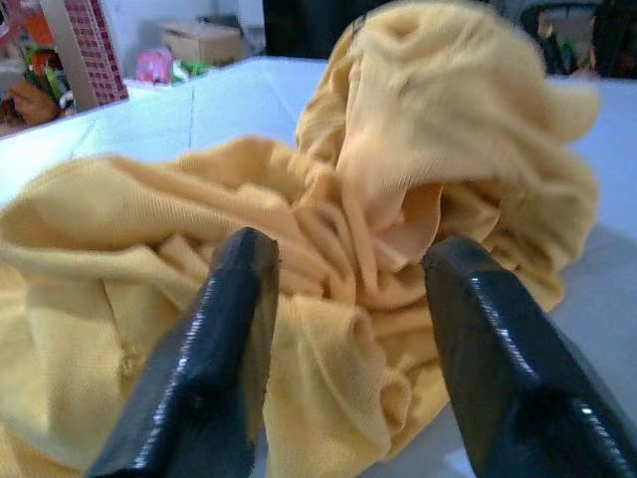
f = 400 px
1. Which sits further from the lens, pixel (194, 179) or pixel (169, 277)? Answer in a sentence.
Between pixel (169, 277) and pixel (194, 179), the greater distance from the camera belongs to pixel (194, 179).
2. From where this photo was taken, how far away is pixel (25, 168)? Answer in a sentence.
From the lens, pixel (25, 168) is about 0.351m away.
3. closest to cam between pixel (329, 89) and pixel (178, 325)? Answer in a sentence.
Between pixel (329, 89) and pixel (178, 325), the lens is nearest to pixel (178, 325).
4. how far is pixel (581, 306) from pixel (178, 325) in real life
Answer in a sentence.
Pixel (178, 325) and pixel (581, 306) sit about 0.207m from each other.
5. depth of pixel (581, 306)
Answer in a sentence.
Pixel (581, 306) is at a depth of 0.202m.
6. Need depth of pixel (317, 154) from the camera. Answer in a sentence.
From where the picture was taken, pixel (317, 154) is about 0.214m away.
